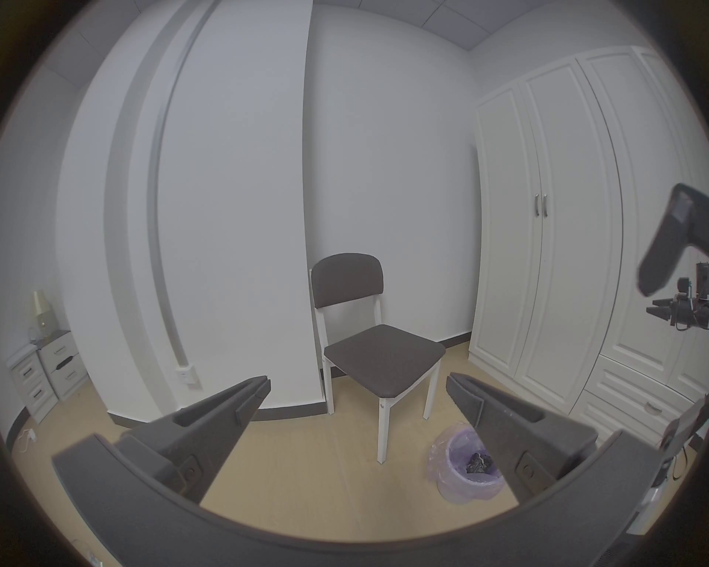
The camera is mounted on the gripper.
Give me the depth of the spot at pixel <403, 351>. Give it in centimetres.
70.6 cm
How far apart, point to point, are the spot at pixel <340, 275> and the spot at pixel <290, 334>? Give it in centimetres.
32.6 cm
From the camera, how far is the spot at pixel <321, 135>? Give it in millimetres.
865 mm
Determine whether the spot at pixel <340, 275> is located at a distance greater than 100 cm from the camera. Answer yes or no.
no
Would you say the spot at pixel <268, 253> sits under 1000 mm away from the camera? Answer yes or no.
yes
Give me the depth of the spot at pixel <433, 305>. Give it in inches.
50.8 in
